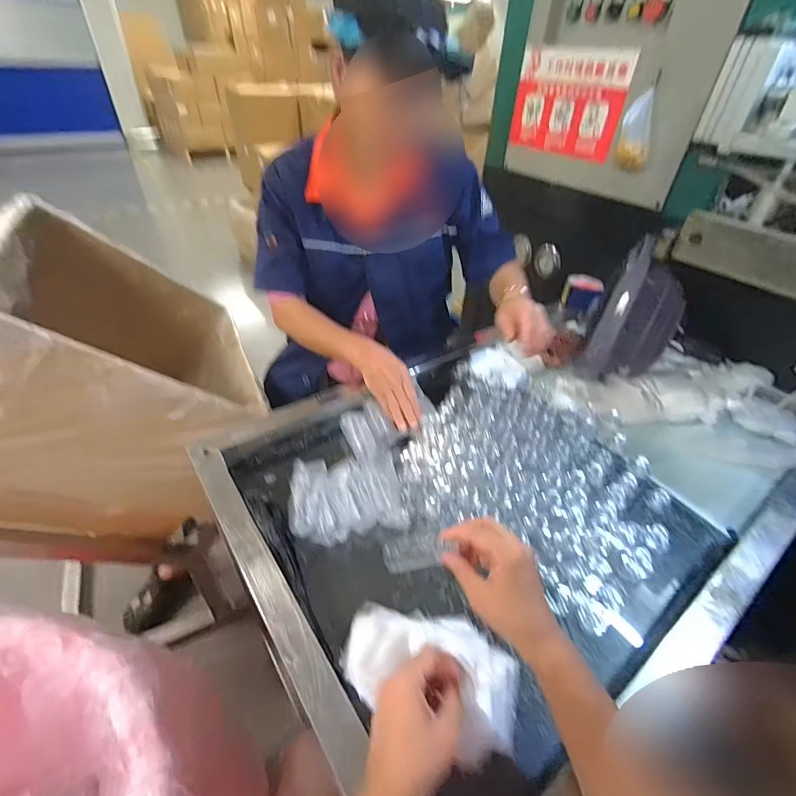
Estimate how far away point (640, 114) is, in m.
0.844
